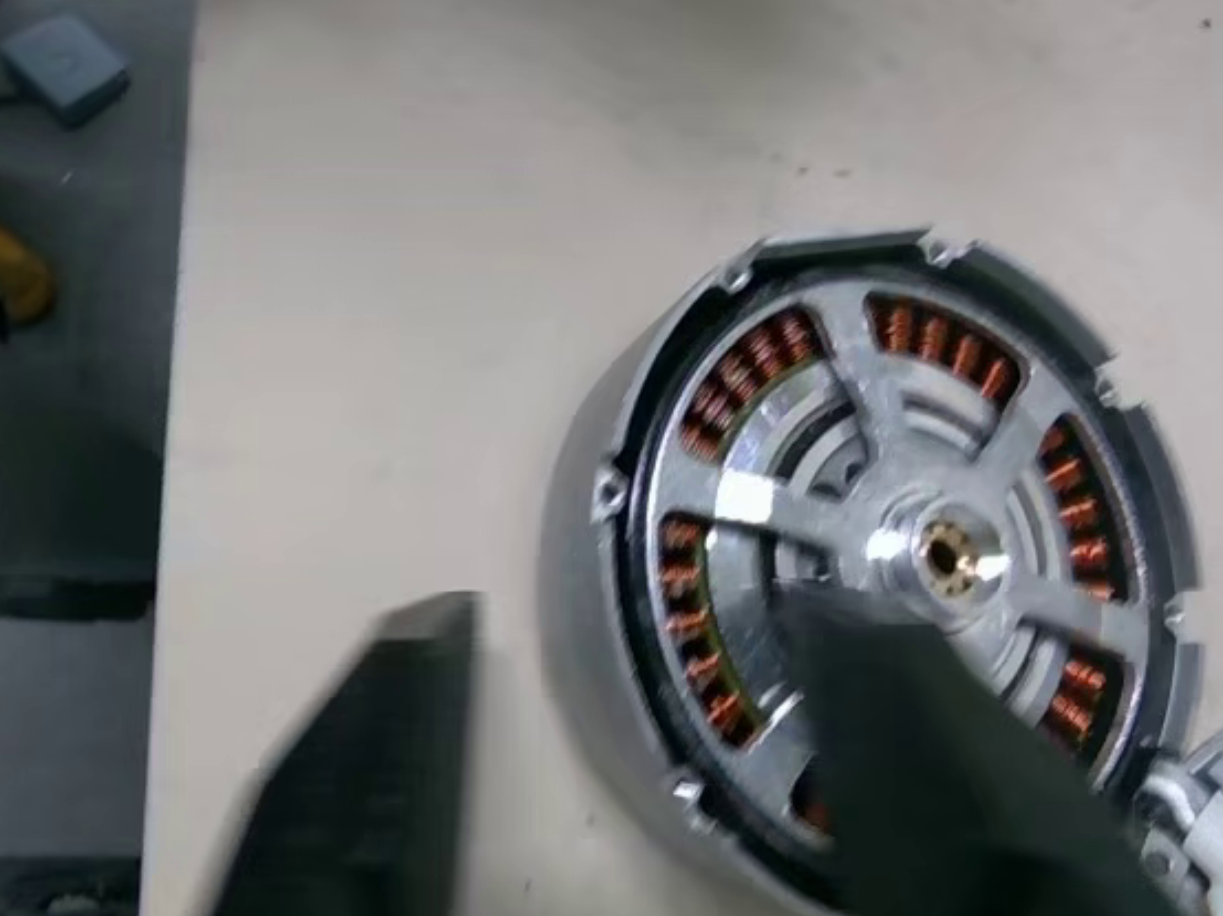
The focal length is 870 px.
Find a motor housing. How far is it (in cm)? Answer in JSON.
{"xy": [716, 718], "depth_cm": 10.5}
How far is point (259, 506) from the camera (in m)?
0.112
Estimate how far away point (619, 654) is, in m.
0.105
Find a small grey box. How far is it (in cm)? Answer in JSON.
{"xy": [67, 56], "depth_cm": 81.0}
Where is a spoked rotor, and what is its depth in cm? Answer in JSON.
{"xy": [837, 510], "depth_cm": 11.1}
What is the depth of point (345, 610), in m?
0.112
